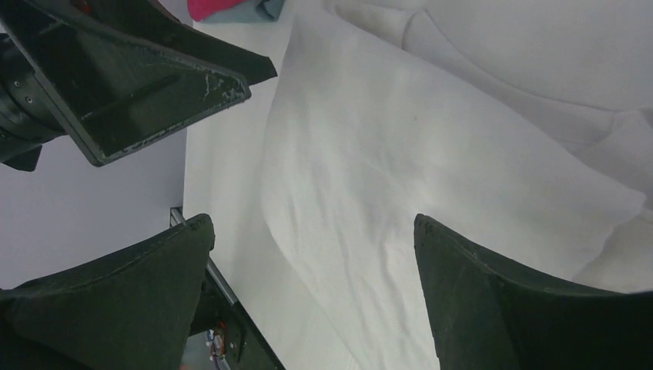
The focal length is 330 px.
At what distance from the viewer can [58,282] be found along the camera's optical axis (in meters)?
0.07

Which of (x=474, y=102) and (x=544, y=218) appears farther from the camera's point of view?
(x=474, y=102)

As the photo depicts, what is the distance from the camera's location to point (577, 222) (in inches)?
6.69

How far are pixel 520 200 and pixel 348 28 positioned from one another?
196 mm

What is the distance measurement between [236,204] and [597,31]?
17.55 inches

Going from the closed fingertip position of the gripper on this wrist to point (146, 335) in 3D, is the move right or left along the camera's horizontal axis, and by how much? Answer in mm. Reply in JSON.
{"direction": "left", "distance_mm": 45}

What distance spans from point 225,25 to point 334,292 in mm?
409

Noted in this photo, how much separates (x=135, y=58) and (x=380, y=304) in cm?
24.7

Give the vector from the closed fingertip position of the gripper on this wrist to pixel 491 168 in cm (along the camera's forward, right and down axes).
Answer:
(5.3, 11.0, -2.7)

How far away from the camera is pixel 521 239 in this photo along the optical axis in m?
0.19

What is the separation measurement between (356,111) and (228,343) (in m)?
0.45

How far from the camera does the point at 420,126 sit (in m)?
0.24

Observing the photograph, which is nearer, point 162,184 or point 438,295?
point 438,295

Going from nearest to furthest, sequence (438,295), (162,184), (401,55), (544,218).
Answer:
(438,295), (544,218), (401,55), (162,184)

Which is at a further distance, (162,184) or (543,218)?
(162,184)

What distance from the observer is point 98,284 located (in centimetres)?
7.5

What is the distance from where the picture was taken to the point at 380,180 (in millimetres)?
270

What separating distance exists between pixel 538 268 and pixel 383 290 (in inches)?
4.87

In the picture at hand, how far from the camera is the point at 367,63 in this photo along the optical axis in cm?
27.2

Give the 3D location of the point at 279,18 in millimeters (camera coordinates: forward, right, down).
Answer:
(375, -49, -187)

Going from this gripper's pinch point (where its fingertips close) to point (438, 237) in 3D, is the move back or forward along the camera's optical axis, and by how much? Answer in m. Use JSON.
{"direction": "back", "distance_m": 0.035}

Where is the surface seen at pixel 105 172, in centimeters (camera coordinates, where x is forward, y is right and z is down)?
(67.0, -44.5, -2.2)

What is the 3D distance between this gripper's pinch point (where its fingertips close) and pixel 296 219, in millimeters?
211

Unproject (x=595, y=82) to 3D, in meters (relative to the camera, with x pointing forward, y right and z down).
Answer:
(0.160, 0.134, -0.050)

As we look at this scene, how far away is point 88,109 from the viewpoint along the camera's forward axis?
0.528 feet

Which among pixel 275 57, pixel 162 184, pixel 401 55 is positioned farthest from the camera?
pixel 162 184

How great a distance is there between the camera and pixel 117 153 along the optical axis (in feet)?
0.55
